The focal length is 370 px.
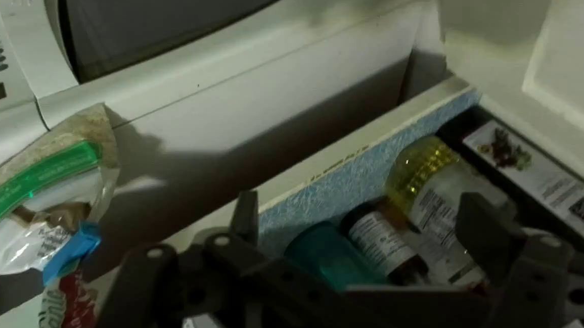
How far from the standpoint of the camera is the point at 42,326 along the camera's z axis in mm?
201

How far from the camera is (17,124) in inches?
9.97

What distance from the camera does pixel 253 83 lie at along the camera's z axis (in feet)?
1.100

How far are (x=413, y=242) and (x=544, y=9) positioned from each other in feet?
0.887

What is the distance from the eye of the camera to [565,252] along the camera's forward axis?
11.1 centimetres

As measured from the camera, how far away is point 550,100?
27.4 centimetres

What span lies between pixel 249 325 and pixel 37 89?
10.35 inches

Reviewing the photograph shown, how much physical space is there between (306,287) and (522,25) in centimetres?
24.1

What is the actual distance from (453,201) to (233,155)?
221 mm

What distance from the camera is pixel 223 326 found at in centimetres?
11.1

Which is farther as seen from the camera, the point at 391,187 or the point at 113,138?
the point at 391,187

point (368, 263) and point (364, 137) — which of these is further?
point (368, 263)

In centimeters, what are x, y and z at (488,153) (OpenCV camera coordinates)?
(19.4, -1.0, 36.8)

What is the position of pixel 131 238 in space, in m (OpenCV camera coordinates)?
(-0.170, 0.080, 0.392)

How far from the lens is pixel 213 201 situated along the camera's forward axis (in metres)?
0.428

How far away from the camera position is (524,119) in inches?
12.35

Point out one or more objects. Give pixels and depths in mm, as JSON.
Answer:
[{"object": "cup", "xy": [332, 255], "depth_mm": 369}, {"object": "white label", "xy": [380, 242], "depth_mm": 395}, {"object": "dark box", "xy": [537, 174], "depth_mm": 349}, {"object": "yellow oil bottle", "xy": [423, 179], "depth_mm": 368}]

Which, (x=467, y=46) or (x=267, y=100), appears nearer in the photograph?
(x=467, y=46)
